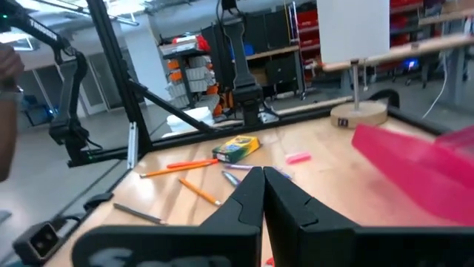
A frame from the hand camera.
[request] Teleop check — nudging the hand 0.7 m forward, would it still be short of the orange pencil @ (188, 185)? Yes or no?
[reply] No
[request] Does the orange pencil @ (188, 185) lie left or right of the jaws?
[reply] left
